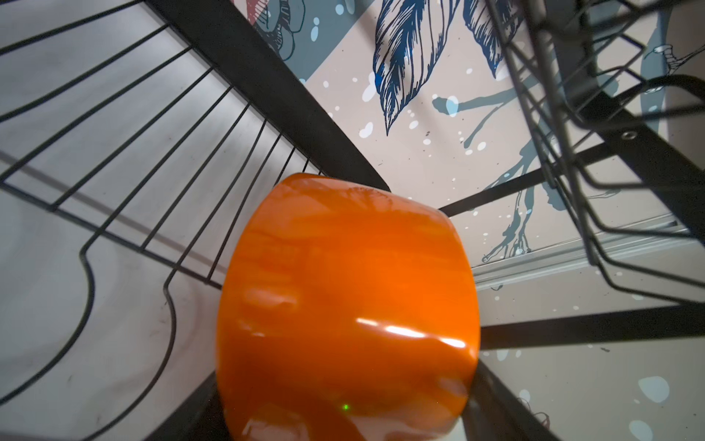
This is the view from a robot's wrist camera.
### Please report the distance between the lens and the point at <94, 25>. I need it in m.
0.148 m

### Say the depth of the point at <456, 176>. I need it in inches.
18.0 in

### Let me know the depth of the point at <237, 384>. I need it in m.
0.063 m

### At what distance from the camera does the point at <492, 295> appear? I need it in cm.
59.5 cm

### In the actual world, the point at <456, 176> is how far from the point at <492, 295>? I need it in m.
0.317 m

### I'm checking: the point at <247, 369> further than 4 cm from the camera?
Yes

